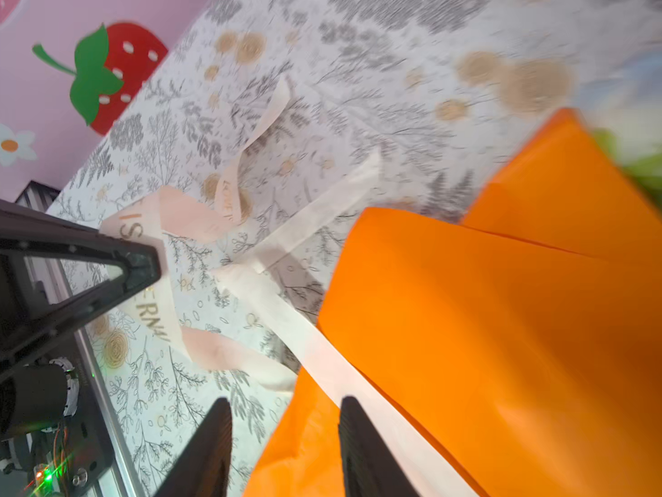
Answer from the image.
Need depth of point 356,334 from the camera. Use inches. 8.9 in.
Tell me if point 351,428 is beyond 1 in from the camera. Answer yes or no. Yes.
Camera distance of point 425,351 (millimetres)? 212 mm.
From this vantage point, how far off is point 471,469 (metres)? 0.191 m.
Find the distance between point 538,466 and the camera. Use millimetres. 181 mm.
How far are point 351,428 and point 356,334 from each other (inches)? 5.8 in.
